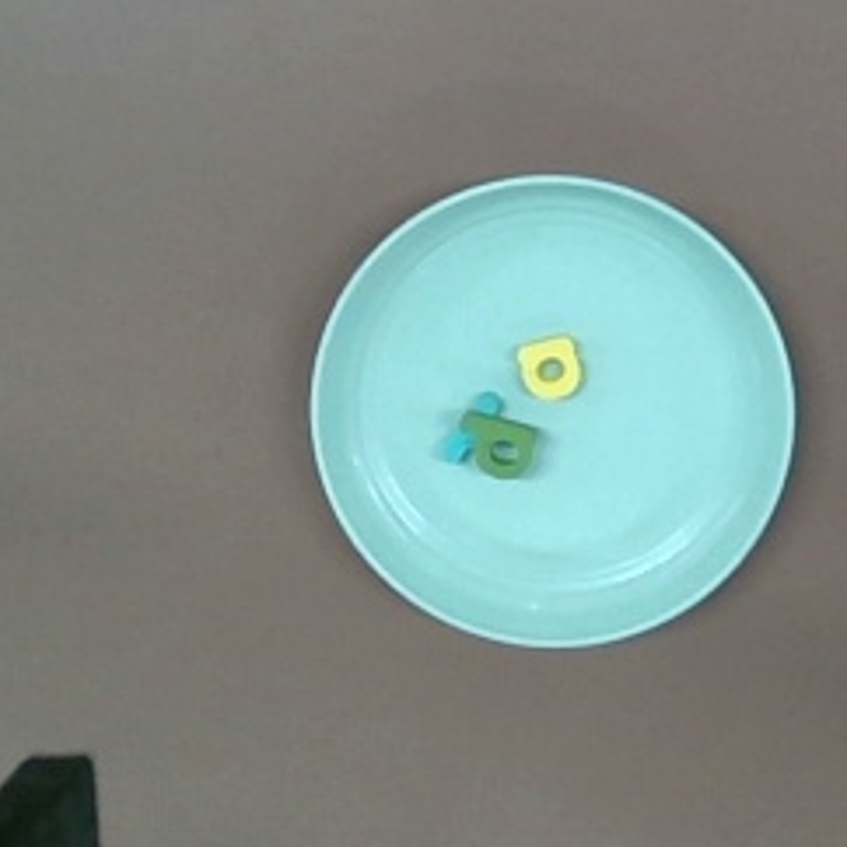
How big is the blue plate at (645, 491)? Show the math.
True span: about 19.8 cm
Edges: (313, 411), (792, 411)
Apparent span = 792 - 313 = 479 px
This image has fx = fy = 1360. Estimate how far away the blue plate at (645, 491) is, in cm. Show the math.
Distance = focal length * true span / apparent span = 1360 * 19.8 / 479 = 56.2 cm
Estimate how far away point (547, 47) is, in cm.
55.8
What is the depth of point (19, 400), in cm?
59.2
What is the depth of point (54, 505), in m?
0.599
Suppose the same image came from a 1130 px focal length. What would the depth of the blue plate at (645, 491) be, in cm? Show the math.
Distance = focal length * true span / apparent span = 1130 * 19.8 / 479 = 46.7 cm
